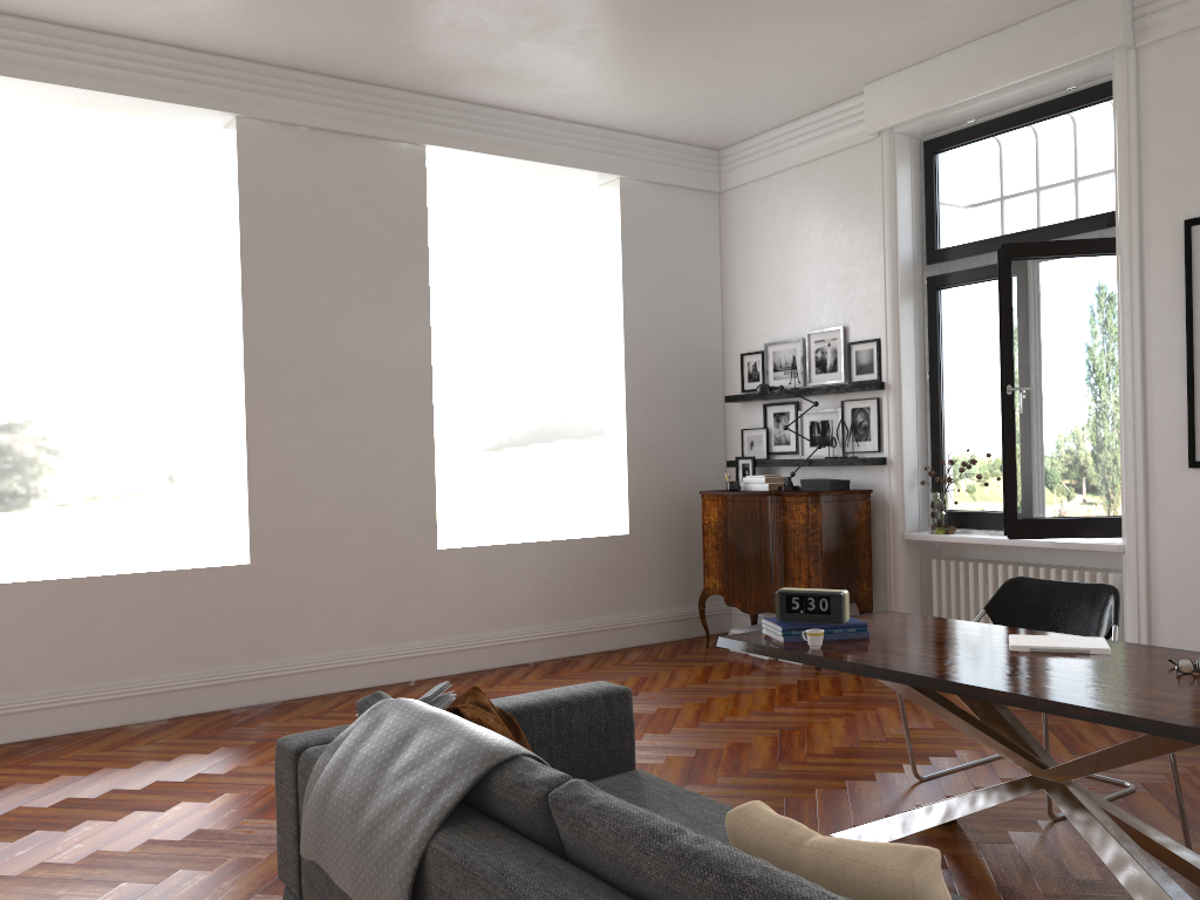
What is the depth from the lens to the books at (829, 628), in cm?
410.0
